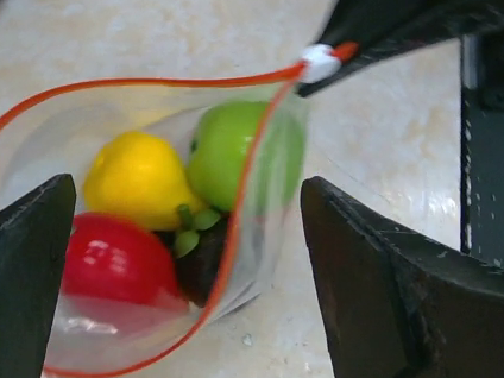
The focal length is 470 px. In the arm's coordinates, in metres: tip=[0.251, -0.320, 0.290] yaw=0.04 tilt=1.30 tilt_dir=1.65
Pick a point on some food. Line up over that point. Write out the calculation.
Food: pixel (136, 182)
Where the gripper would land: (242, 283)
Error right in the picture ~ -0.056 m
Error up in the picture ~ 0.047 m
Picture right, in the arm's axes = (cos(yaw), sin(yaw)) = (cos(0.04), sin(0.04)) = (0.999, 0.040)
Picture up, in the arm's axes = (-sin(yaw), cos(yaw)) = (-0.040, 0.999)
Move = error right * picture right + error up * picture up = -0.056 * (0.999, 0.040) + 0.047 * (-0.040, 0.999) = (-0.058, 0.045) m
Target = tip + move = (0.251, -0.320) + (-0.058, 0.045) = (0.193, -0.275) m
Distance to move = sqrt((-0.058)**2 + 0.045**2) = 0.073 m
Lined up already (within 0.02 m)? 0.073 >= 0.02, so no
